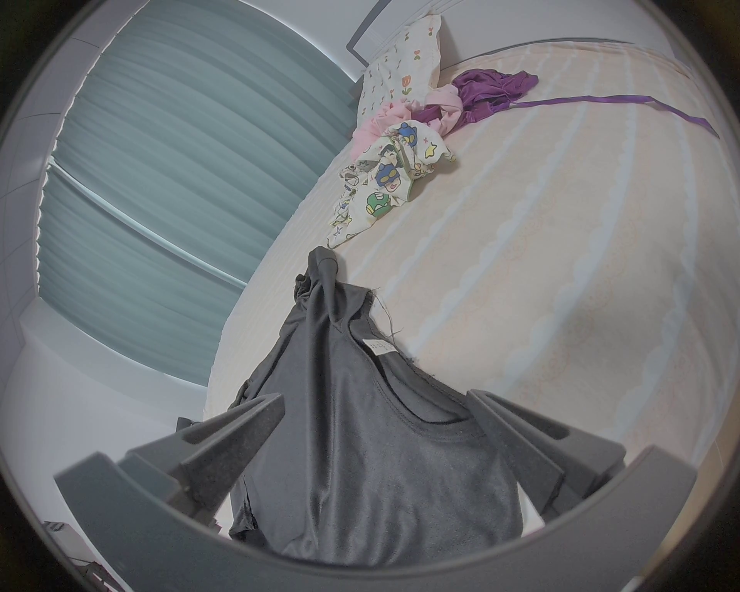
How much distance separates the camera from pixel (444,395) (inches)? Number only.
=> 5.3
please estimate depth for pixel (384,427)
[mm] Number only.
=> 158
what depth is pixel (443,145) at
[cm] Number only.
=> 21.1
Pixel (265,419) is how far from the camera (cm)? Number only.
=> 7.2
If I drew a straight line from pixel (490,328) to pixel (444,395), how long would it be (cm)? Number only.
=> 6.2
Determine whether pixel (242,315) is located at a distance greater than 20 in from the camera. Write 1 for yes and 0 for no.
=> 1
